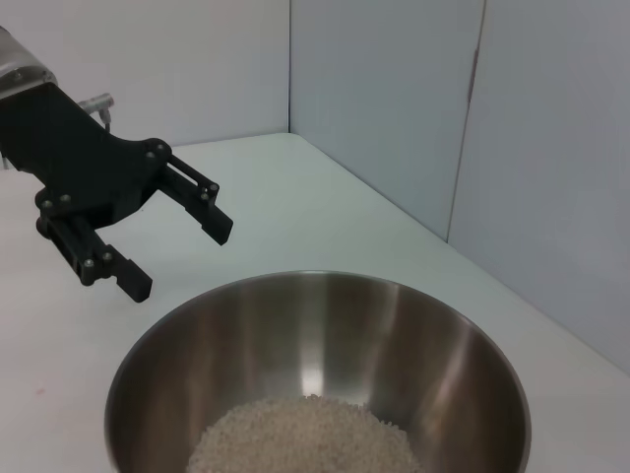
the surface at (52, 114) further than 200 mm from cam yes
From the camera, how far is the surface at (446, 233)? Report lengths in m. 0.636 m
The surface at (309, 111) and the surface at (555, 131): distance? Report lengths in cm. 44.8 cm
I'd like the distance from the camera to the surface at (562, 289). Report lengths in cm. 50.5 cm
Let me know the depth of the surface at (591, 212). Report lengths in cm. 46.2 cm
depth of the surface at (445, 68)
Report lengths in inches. 22.8 in
